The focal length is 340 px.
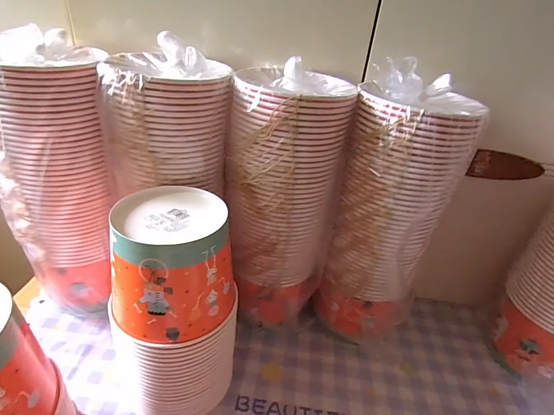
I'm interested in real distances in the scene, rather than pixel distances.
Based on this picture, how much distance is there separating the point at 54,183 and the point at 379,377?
1.916 feet

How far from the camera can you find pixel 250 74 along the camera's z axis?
0.492 m

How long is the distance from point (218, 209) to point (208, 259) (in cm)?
7.0

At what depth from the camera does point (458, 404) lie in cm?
55.6

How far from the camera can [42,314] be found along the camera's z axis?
62.8cm

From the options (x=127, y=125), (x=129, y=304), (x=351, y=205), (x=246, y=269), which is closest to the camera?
(x=129, y=304)

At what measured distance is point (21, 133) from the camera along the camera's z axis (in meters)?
0.432

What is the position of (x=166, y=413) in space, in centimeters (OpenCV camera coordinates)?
(-15.0, 28.1, 46.6)

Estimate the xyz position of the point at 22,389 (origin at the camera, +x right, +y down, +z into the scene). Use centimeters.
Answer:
(-23.3, 16.7, 31.5)

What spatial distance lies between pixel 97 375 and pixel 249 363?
0.778ft

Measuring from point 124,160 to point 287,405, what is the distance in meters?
0.436

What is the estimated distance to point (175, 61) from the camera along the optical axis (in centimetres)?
45.4

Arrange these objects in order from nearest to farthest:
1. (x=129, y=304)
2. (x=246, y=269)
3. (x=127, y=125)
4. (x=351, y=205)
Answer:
(x=129, y=304) < (x=127, y=125) < (x=351, y=205) < (x=246, y=269)

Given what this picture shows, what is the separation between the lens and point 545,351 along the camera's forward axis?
55.0 cm

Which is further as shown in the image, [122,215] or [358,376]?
[358,376]

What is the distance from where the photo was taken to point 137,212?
411mm

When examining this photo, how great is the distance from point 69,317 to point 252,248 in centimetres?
38.4

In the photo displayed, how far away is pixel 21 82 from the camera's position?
15.94 inches

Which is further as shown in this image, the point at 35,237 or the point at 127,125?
the point at 35,237

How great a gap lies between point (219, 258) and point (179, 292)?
5.8cm

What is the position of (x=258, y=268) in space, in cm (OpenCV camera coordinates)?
(-2.9, 9.6, 53.9)

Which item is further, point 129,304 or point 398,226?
point 398,226

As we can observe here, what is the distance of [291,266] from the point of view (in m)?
0.537
